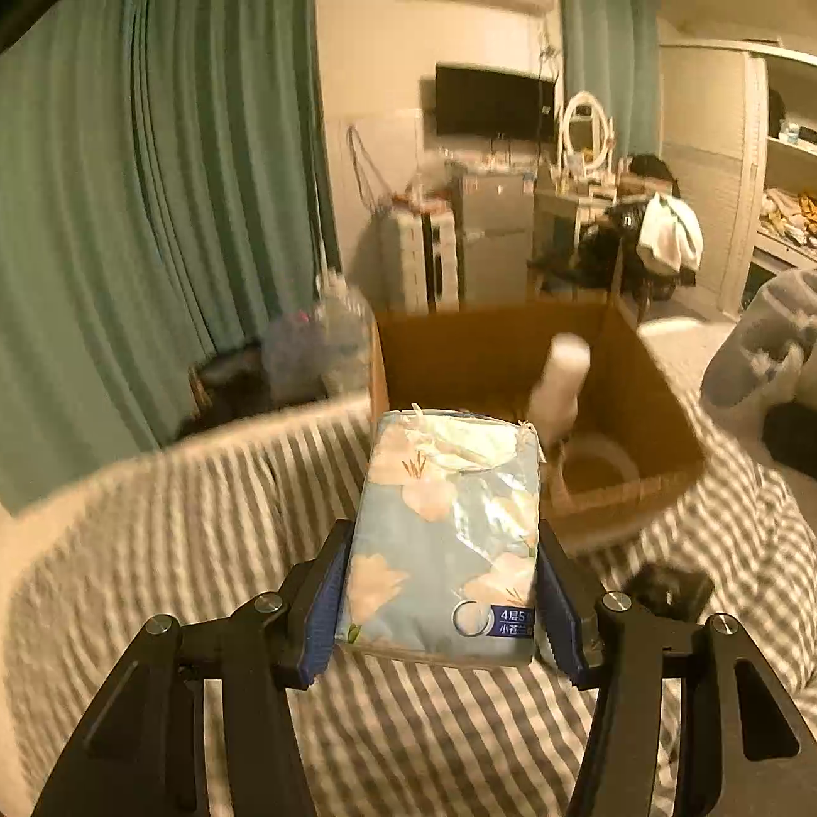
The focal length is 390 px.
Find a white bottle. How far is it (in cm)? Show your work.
Position in the image: (562, 390)
Opposite edges: (533, 386), (577, 399)
Span in the image = sqrt((577 - 533)**2 + (399 - 386)**2) = 46 px
Real span ~ 3.5 cm
Depth = focal length * real span / span in the image = 390 * 3.5 / 46 = 29.7 cm
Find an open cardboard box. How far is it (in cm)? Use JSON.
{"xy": [644, 403], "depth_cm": 25.0}
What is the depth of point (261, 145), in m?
1.264
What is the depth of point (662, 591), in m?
0.206
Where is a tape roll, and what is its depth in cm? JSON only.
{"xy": [600, 459], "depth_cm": 29.7}
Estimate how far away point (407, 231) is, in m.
1.413
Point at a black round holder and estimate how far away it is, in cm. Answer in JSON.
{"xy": [669, 588], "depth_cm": 20.6}
